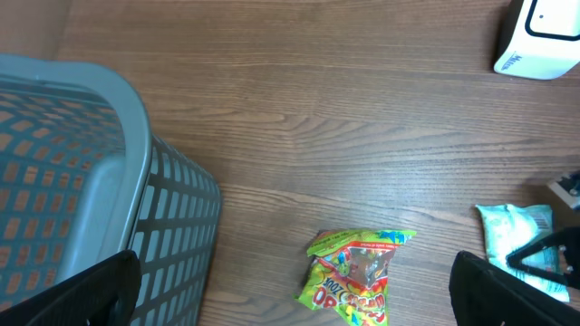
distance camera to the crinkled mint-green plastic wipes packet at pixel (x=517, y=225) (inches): 15.0
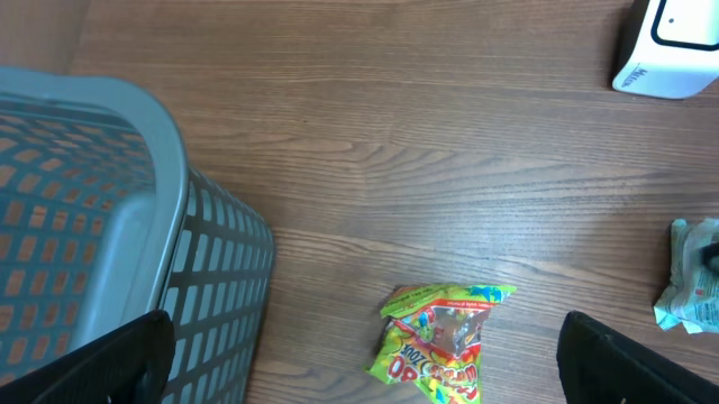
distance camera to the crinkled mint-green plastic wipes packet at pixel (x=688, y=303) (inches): 13.5
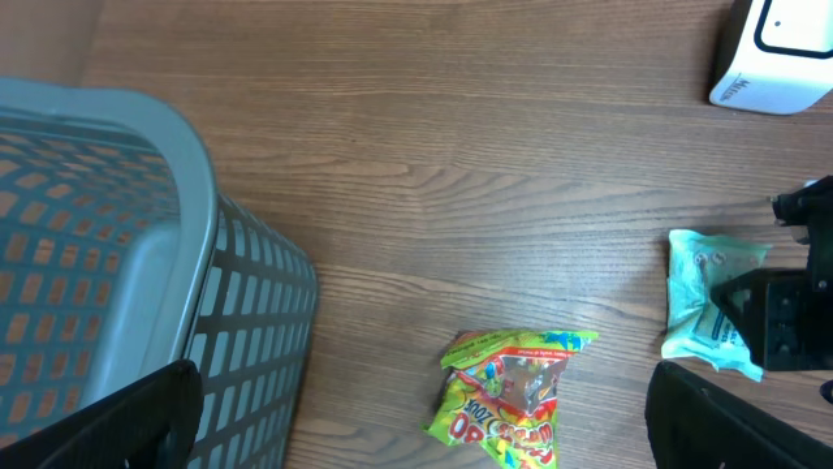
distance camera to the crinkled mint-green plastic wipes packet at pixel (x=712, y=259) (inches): 16.1
